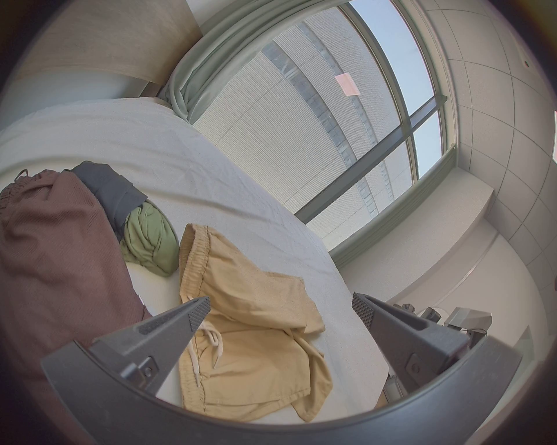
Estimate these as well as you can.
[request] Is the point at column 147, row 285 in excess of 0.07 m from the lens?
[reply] Yes.
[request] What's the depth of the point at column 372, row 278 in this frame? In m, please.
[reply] 1.744 m.
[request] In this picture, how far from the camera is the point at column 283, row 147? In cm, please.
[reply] 114.9 cm.
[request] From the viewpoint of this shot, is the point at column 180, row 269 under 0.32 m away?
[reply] Yes.
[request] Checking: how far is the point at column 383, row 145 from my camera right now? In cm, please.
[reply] 126.1 cm.
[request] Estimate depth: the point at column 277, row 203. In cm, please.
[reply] 120.9 cm.
